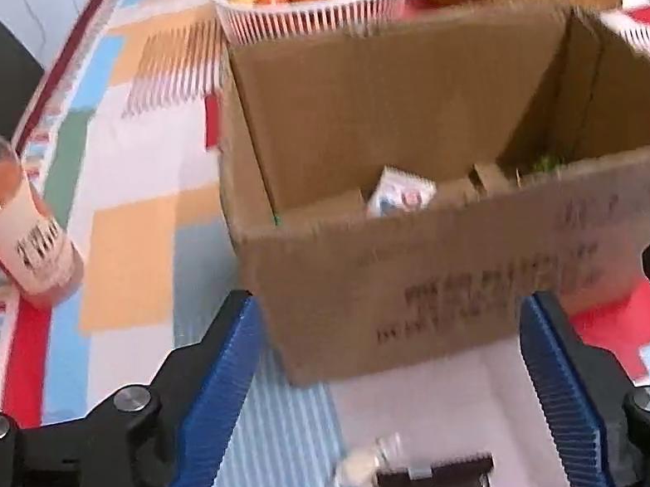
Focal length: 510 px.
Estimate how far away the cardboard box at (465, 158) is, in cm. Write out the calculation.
True size ~ 20.4 cm
Edge pixels: (440, 12), (496, 339)
Apparent size = sqrt((496 - 440)**2 + (339 - 12)**2) = 332 px
Depth = focal length * true size / apparent size = 510 * 20.4 / 332 = 31.3 cm
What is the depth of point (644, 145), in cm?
28.4
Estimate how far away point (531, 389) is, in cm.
28.6
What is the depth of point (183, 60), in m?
0.591
